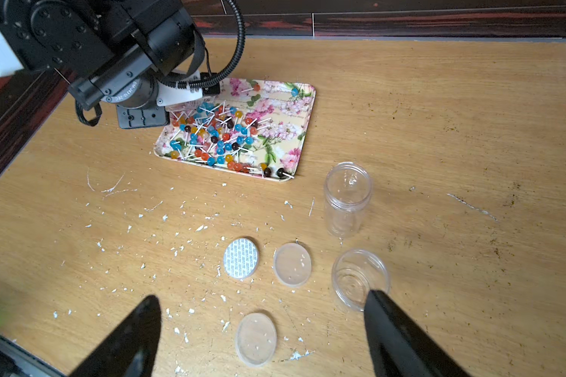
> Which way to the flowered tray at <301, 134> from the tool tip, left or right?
right
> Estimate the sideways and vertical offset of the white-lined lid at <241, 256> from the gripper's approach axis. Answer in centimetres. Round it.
left 3 centimetres, down 20 centimetres
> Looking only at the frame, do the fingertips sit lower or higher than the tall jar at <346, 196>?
lower
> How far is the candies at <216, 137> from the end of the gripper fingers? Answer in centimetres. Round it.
approx. 43 centimetres
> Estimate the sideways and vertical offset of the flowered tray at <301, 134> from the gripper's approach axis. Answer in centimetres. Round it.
right 8 centimetres, down 8 centimetres
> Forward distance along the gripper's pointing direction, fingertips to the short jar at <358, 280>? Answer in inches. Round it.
approx. 7 inches
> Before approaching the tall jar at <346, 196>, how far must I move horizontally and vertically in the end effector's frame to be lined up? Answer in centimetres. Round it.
right 10 centimetres, down 8 centimetres
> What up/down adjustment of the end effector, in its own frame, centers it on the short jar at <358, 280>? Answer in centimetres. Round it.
down 20 centimetres
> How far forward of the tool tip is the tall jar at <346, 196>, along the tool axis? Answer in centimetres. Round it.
approx. 19 centimetres
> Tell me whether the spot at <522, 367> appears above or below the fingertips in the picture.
below
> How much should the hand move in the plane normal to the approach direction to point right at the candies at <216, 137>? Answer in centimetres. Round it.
left 9 centimetres, down 10 centimetres
